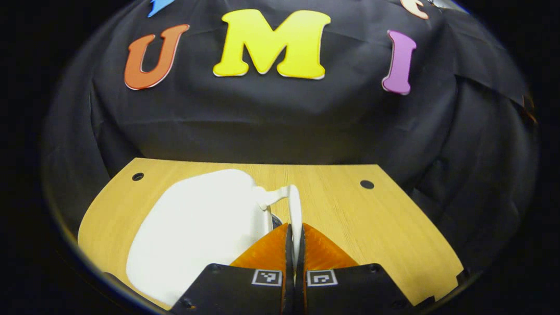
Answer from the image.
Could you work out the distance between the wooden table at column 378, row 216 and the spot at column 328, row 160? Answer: about 29.1 centimeters
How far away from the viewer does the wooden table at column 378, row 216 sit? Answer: about 37.4 centimeters
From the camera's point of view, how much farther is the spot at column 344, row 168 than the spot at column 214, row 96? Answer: about 14.7 centimeters
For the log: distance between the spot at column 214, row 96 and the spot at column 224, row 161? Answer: about 25.4 centimeters
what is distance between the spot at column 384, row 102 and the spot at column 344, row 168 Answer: about 31.9 centimeters
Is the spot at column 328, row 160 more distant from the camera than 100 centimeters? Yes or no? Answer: no
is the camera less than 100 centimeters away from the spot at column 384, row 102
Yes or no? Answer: yes
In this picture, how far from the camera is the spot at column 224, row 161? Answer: about 56.4 centimeters
